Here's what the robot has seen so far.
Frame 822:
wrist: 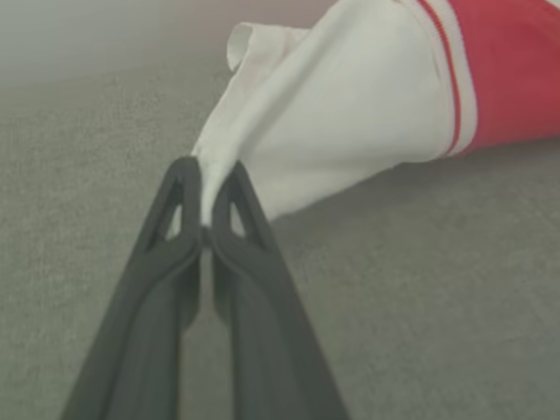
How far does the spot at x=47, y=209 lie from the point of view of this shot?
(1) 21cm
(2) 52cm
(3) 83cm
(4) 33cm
(1)
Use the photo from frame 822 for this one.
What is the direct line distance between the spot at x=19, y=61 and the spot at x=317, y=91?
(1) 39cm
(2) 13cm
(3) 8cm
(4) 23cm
(1)
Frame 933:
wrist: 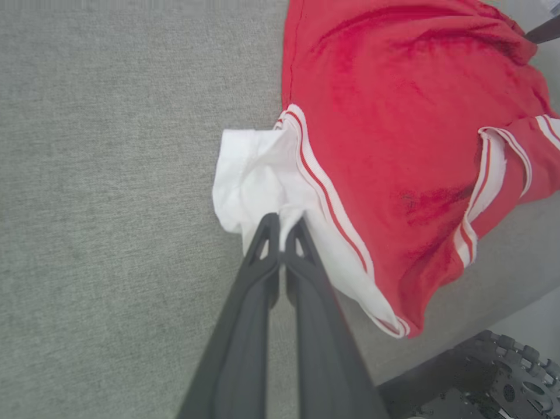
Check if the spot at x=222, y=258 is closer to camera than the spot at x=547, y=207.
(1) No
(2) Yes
(2)
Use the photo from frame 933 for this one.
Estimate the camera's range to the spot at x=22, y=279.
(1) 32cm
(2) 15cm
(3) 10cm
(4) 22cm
(2)
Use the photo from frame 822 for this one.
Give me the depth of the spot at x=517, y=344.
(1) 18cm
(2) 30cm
(1)
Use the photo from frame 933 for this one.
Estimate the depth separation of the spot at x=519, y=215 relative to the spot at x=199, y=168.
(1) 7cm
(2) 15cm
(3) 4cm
(1)
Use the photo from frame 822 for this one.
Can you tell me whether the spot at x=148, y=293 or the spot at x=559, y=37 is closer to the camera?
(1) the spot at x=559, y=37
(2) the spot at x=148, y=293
(2)
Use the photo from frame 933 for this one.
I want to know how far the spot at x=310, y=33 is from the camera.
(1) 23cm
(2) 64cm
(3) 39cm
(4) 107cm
(1)
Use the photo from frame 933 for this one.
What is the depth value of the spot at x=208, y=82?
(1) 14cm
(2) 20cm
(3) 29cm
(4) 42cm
(2)
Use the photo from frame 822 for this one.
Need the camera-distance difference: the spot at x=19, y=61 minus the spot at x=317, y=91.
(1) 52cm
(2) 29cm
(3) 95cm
(2)
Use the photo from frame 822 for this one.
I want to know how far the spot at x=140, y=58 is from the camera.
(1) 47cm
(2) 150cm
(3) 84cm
(1)
